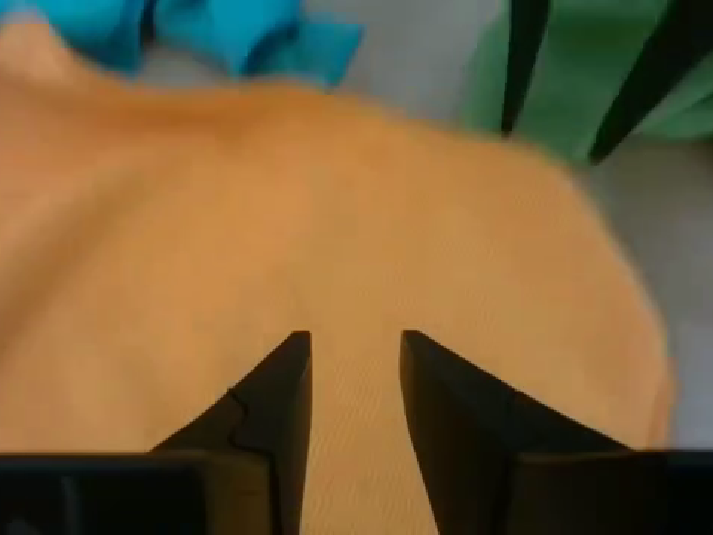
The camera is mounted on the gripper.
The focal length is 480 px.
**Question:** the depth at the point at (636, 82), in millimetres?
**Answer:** 182 mm

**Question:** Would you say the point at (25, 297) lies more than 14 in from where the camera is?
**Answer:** nope

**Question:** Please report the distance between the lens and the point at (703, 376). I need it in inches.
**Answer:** 7.2 in

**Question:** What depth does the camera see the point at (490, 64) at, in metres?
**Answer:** 0.246 m

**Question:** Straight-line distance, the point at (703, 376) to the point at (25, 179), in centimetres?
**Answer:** 26.3 cm

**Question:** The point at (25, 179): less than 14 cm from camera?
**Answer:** nope

